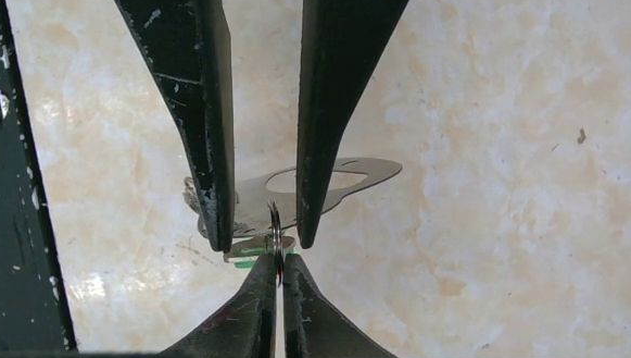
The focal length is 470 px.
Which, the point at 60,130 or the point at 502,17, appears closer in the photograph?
the point at 60,130

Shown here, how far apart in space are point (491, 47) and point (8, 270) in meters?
0.368

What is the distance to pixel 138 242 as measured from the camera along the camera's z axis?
1.057ft

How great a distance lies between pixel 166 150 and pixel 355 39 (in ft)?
0.833

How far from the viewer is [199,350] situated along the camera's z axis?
7.3cm

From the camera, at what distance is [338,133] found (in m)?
0.102

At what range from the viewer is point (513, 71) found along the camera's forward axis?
33.6cm

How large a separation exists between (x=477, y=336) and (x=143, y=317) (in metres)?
0.251

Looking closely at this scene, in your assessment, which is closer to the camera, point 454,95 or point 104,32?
point 104,32

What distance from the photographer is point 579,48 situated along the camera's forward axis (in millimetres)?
340

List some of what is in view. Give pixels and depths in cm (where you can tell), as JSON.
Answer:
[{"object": "green tag", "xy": [250, 249]}, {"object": "flat silver key", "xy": [356, 167], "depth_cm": 33.3}, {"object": "keyring", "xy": [274, 221]}]

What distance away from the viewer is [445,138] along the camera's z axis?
0.337 meters

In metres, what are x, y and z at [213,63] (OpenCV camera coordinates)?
(-0.020, -0.023, 0.094)

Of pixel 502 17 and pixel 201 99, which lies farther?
pixel 502 17

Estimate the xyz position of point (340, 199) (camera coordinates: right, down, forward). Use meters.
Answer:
(0.017, 0.015, 0.333)

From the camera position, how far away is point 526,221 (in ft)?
1.156

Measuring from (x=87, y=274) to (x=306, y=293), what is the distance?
27.1 centimetres

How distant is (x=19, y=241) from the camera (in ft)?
1.018
